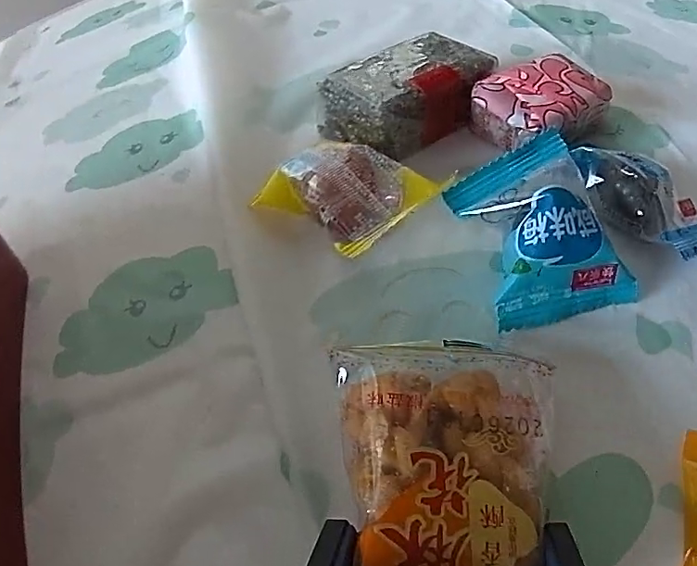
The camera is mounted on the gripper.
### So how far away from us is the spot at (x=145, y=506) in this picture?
about 13.4 cm

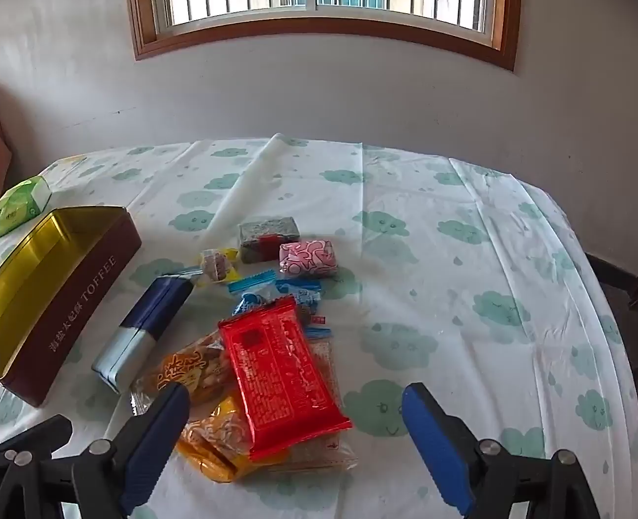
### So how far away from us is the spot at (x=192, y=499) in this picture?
about 13.6 cm

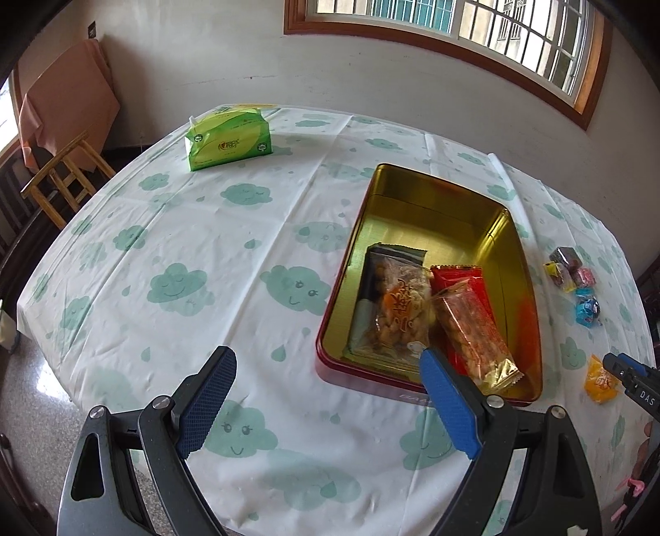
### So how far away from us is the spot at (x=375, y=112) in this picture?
about 99.6 cm

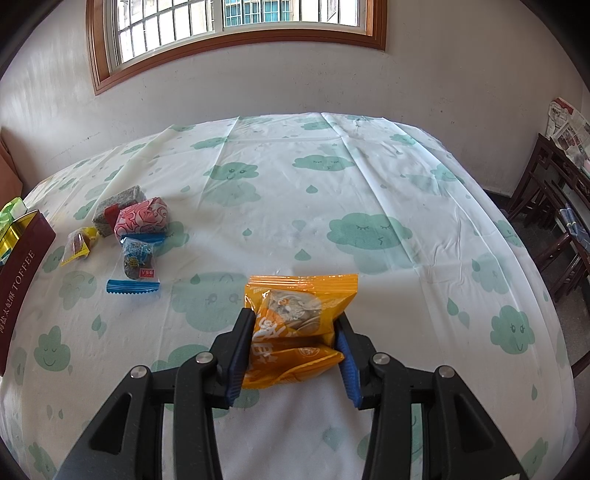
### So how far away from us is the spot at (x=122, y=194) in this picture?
about 18.4 cm

